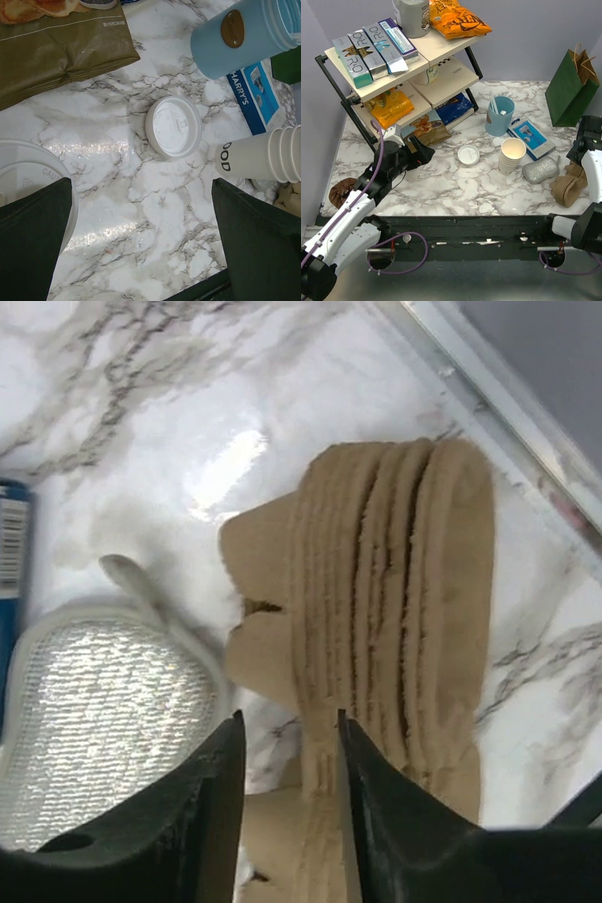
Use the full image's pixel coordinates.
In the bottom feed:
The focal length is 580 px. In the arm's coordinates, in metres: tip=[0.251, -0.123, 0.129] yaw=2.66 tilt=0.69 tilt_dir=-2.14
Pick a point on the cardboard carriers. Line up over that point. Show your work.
Cardboard carriers: pixel (399, 595)
Going straight down, the gripper lands at: (287, 702)
Gap right in the image ~ 0.030 m
Gap up in the image ~ 0.034 m
Image right, in the arm's axes = (cos(yaw), sin(yaw)) = (cos(2.66), sin(2.66)) = (-0.886, 0.463)
Image up, in the arm's axes = (-sin(yaw), cos(yaw)) = (-0.463, -0.886)
Move = gap right * image right + gap up * image up = 0.030 * (-0.886, 0.463) + 0.034 * (-0.463, -0.886) = (-0.042, -0.016) m
Goal = tip + move = (0.251, -0.123) + (-0.042, -0.016) = (0.209, -0.139) m
Distance to move = sqrt((-0.042)**2 + (-0.016)**2) = 0.045 m
Lined up to begin with (within 0.02 m)? 0.045 >= 0.02, so no
